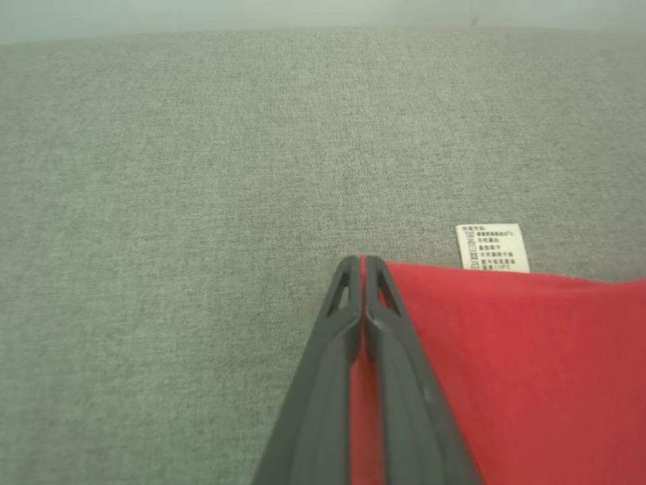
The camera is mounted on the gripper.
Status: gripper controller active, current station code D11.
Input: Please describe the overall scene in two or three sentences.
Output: Two dark gripper fingers reach in from the bottom of the view and meet at the edge of a red piece of cloth. The cloth lies on a grey, textured surface, and a white tag with dark printed characters protrudes from its upper edge. A pale strip is visible along the top of the view, beyond the grey surface.
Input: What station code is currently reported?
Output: The station code is D11.
Input: Work out how far the point at <468, 211> is from the camera's viewpoint. Give it in mm. Leave out the unit.
Output: 128
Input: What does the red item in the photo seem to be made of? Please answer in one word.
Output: Fabric
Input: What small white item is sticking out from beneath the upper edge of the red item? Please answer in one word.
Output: Label
